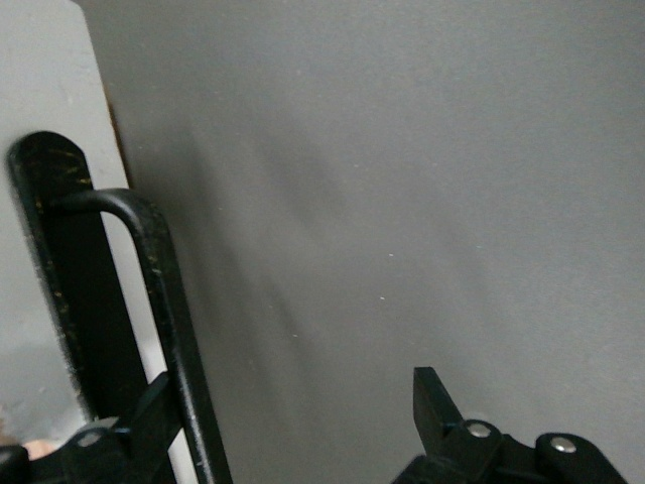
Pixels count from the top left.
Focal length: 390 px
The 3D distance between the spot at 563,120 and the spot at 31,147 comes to 277mm.
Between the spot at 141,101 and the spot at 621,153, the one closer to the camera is the spot at 621,153.
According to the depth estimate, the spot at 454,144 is 250mm from the camera.
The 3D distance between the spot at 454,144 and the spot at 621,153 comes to 98mm.
